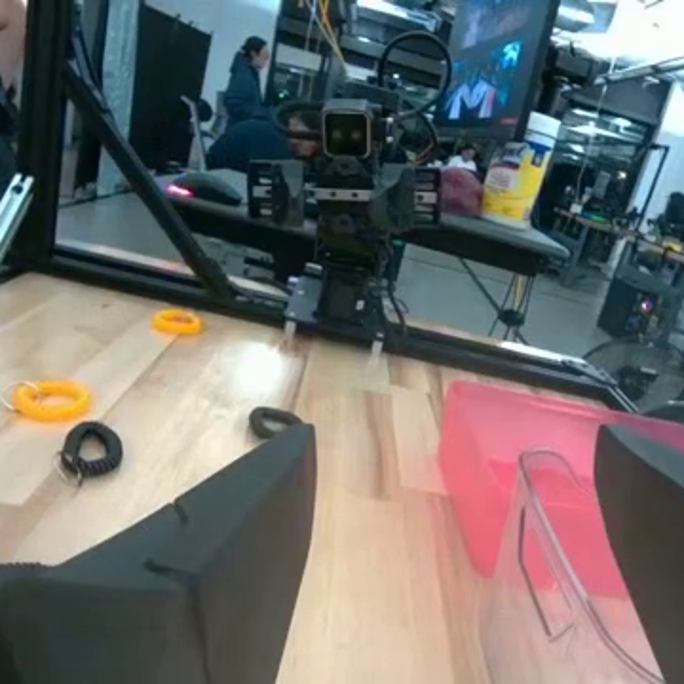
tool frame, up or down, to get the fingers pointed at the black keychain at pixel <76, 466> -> down
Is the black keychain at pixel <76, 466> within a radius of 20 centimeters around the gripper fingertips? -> no
